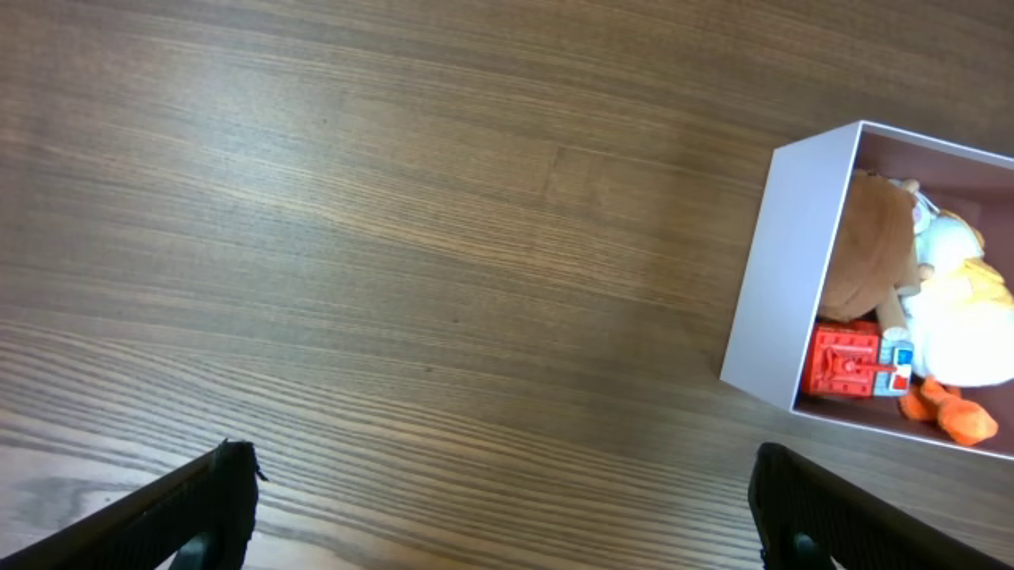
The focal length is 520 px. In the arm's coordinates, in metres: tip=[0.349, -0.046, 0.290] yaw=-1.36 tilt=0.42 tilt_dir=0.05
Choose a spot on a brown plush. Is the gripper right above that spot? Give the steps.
Brown plush: pixel (872, 255)
Going straight down, the gripper lands at: (478, 315)
Gap right in the picture ≈ 0.253 m
Gap up in the picture ≈ 0.047 m
Picture right, in the arm's axes = (cos(yaw), sin(yaw)) = (cos(-1.36), sin(-1.36)) = (0.209, -0.978)
Picture up, in the arm's axes = (-sin(yaw), cos(yaw)) = (0.978, 0.209)
Move = gap right × picture right + gap up × picture up = 0.253 × (0.209, -0.978) + 0.047 × (0.978, 0.209) = (0.099, -0.238) m
Goal = tip + move = (0.349, -0.046) + (0.099, -0.238) = (0.448, -0.284) m
Length of the move = √(0.099² + (-0.238)²) = 0.258 m
Lined up (within 0.02 m)? 0.258 ≥ 0.02, so no
